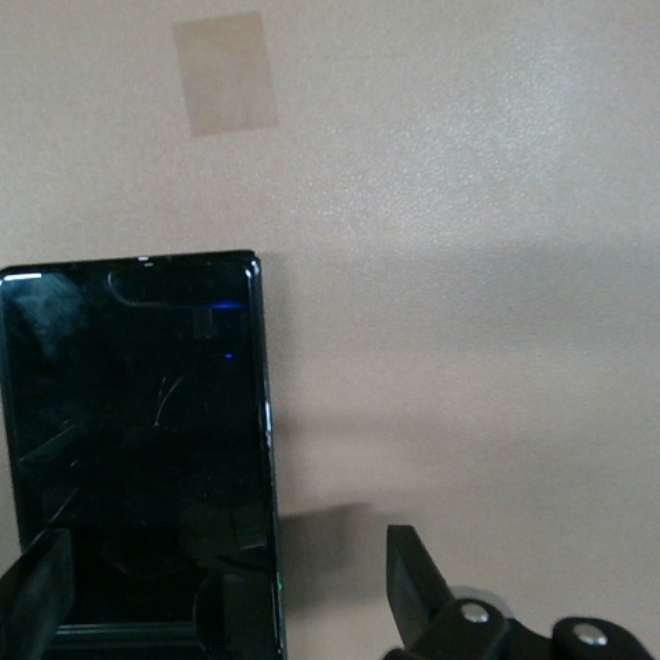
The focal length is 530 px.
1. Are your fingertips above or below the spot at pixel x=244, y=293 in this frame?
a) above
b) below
b)
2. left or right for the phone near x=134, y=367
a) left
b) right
a)
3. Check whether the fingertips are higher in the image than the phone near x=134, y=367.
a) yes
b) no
b)
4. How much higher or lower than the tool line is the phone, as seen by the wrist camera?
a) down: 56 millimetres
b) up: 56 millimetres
b)
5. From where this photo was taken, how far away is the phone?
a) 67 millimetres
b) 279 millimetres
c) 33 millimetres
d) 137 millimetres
d)
